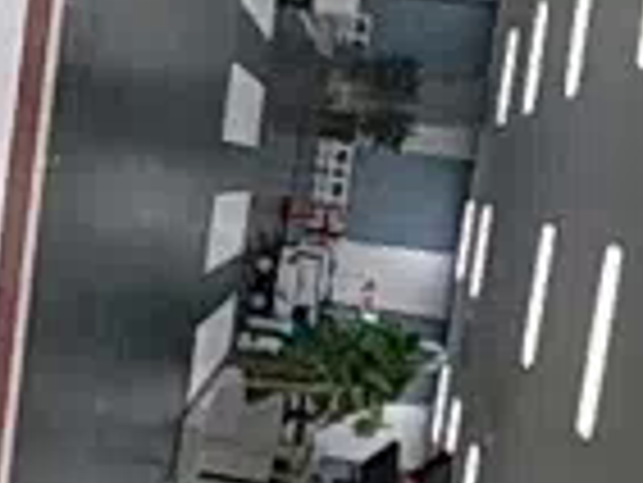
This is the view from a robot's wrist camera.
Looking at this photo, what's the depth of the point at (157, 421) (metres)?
About 5.935 metres.

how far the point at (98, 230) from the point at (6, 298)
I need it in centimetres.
About 100.1 centimetres.

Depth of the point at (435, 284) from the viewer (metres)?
About 12.491 metres.

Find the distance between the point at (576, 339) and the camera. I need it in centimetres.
About 739.2 centimetres.

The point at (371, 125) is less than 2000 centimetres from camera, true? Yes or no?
Yes.

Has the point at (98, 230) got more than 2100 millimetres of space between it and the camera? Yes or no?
Yes.

